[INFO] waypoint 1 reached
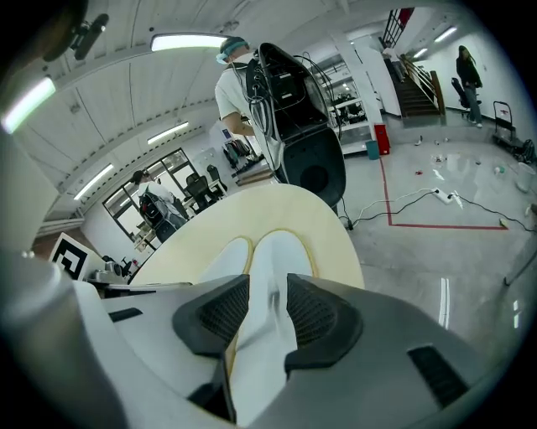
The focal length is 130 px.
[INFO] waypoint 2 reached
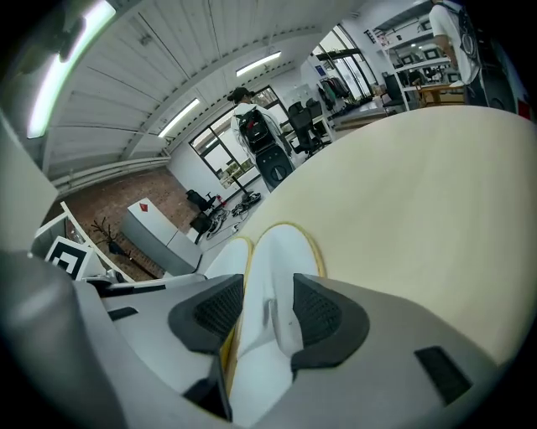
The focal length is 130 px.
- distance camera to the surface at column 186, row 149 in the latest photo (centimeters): 368
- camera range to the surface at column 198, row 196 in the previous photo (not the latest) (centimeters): 238
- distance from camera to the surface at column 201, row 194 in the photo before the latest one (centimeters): 243
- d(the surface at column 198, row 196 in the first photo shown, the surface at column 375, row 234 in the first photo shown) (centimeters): 276
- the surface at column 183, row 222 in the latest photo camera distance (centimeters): 317
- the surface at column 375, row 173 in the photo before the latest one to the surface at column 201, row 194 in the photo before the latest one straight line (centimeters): 300
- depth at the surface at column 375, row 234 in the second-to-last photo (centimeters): 82
